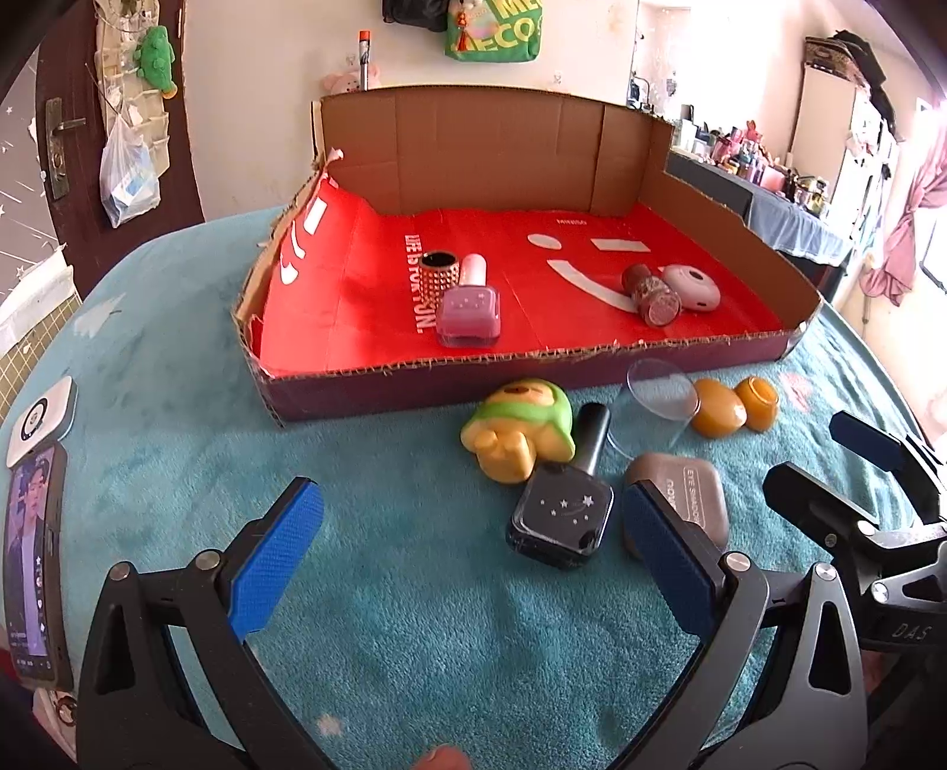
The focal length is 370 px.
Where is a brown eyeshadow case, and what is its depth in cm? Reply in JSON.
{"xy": [688, 482], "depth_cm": 13.0}
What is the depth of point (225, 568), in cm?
6.0
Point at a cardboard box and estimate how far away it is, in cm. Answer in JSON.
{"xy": [422, 148], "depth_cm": 29.9}
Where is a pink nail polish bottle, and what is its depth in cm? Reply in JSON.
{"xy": [468, 311], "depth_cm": 19.6}
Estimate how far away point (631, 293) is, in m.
0.245
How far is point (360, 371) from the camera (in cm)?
13.7
